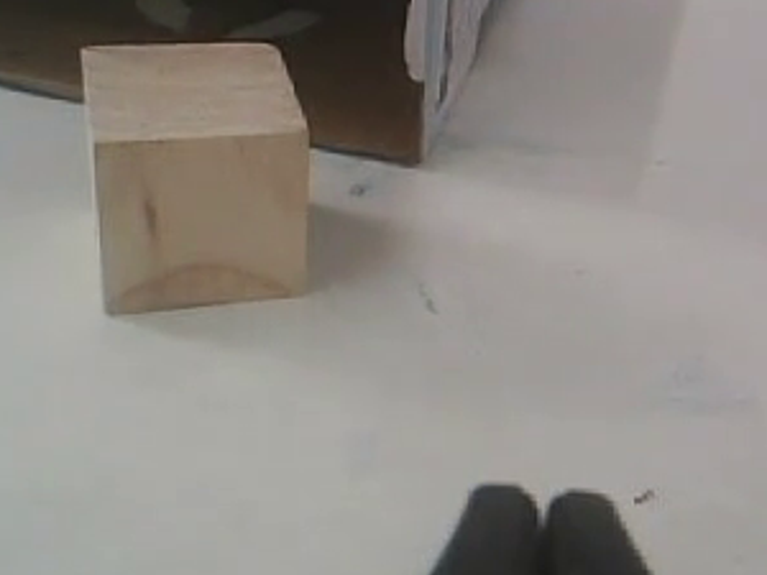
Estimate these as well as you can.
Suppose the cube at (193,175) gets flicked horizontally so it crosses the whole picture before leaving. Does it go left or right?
right
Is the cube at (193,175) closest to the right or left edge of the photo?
left
